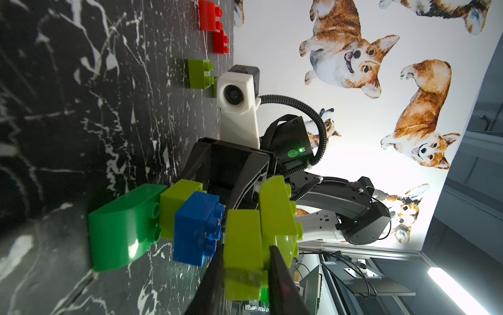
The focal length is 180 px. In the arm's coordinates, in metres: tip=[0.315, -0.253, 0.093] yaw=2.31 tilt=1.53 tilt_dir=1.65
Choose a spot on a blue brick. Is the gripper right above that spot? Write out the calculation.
Blue brick: pixel (198, 227)
Where the gripper would land: (129, 246)
Offset right in the image ≈ 0.011 m
Offset up in the image ≈ -0.006 m, ignoring height (the point only appears above the landing spot because of the viewpoint)
Image right, in the arm's axes = (cos(yaw), sin(yaw)) = (cos(2.31), sin(2.31)) = (-0.674, 0.739)
Image up, in the arm's axes = (-sin(yaw), cos(yaw)) = (-0.739, -0.674)
Move = offset right × image right + offset up × image up = 0.011 × (-0.674, 0.739) + (-0.006) × (-0.739, -0.674) = (-0.003, 0.012) m
Target = tip + move = (0.315, -0.253) + (-0.003, 0.012) = (0.312, -0.241) m
Length of the move = √((-0.003)² + 0.012²) = 0.012 m
Lined up (within 0.02 m)? 0.012 < 0.02, so yes
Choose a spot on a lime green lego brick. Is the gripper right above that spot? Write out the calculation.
Lime green lego brick: pixel (179, 193)
Where the gripper would land: (129, 246)
Offset right in the image ≈ 0.032 m
Offset up in the image ≈ -0.016 m, ignoring height (the point only appears above the landing spot because of the viewpoint)
Image right, in the arm's axes = (cos(yaw), sin(yaw)) = (cos(2.31), sin(2.31)) = (-0.674, 0.739)
Image up, in the arm's axes = (-sin(yaw), cos(yaw)) = (-0.739, -0.674)
Move = offset right × image right + offset up × image up = 0.032 × (-0.674, 0.739) + (-0.016) × (-0.739, -0.674) = (-0.010, 0.034) m
Target = tip + move = (0.315, -0.253) + (-0.010, 0.034) = (0.305, -0.219) m
Length of the move = √((-0.010)² + 0.034²) = 0.035 m
Lined up (within 0.02 m)? 0.035 ≥ 0.02, so no
